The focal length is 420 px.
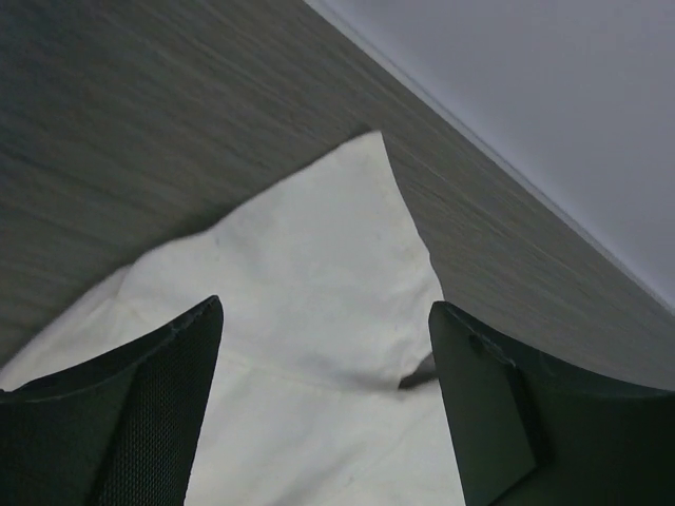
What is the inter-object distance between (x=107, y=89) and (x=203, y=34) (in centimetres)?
6.3

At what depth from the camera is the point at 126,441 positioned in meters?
0.077

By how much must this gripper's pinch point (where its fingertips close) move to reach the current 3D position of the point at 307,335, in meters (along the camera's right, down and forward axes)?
(-0.019, 0.039, 0.144)

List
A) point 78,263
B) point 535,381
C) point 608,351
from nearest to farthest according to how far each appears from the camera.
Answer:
point 535,381
point 78,263
point 608,351

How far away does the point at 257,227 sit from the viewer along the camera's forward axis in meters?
0.266

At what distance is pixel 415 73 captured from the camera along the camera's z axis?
1.029ft

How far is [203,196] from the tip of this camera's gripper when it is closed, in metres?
0.136

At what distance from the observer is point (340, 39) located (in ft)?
0.923

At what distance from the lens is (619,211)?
0.395 meters

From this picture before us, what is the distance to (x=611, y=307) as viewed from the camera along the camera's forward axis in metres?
0.501

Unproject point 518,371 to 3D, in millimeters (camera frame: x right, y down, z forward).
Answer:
(35, 23, 81)

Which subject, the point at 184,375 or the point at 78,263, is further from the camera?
the point at 78,263

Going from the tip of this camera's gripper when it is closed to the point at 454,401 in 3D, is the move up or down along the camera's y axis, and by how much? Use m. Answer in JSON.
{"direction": "down", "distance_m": 0.024}

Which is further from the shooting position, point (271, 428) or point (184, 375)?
point (271, 428)

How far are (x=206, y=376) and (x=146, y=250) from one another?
0.136 metres

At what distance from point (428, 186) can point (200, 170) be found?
17.8 centimetres

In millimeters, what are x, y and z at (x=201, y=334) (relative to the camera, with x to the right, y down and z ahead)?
(-40, 23, 121)

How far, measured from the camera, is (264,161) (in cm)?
26.4

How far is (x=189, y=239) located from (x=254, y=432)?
0.139 metres

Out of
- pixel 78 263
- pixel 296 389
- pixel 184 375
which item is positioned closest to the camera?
pixel 184 375

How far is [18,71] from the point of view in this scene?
0.198 meters

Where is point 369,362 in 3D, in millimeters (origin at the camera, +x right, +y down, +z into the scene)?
(24, 83, 323)

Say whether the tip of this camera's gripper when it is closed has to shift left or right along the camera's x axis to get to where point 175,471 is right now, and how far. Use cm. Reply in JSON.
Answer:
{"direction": "left", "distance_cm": 3.7}

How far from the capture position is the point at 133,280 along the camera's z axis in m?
0.233

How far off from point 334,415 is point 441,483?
0.492 ft

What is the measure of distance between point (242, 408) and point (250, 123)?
0.607 feet

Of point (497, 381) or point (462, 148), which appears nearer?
point (497, 381)
